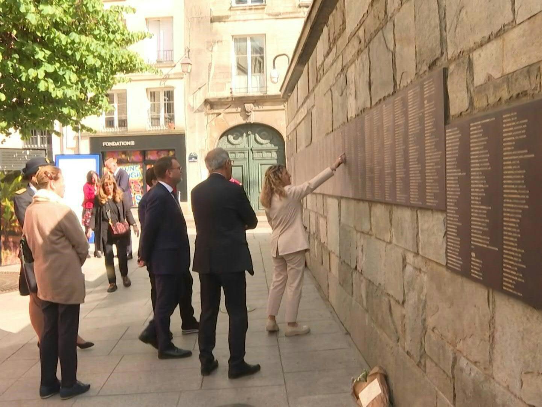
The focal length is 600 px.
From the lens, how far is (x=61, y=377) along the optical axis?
16.2ft

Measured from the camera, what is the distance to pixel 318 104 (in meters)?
7.53

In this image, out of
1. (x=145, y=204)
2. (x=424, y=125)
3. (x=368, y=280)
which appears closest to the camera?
(x=424, y=125)

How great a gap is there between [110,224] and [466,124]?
271 inches

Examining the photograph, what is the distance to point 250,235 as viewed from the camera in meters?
16.5

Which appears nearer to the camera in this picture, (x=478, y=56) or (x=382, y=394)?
(x=478, y=56)

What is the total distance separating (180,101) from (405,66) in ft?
75.2

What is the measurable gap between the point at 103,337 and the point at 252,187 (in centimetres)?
1909

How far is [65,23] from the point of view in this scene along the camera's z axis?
9398mm

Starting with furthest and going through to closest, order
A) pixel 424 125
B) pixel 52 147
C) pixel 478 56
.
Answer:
pixel 52 147
pixel 424 125
pixel 478 56

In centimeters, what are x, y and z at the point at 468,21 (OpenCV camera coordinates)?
(88, -81, 262)

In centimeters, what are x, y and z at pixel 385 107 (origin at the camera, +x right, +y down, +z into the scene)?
(79, -66, 409)

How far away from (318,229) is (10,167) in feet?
22.8

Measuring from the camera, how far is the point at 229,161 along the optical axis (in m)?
5.08

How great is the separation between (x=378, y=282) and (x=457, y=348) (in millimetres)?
1577

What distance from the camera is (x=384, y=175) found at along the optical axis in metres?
4.13

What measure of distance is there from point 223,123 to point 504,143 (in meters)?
23.4

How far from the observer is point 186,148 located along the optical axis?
25.8 m

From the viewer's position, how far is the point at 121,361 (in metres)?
5.49

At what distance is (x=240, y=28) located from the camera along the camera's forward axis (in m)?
24.7

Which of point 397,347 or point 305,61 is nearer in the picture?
point 397,347

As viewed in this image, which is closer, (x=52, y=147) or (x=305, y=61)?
(x=305, y=61)

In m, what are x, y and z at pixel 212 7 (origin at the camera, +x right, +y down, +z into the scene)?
(-2.44, -8.15, 24.90)
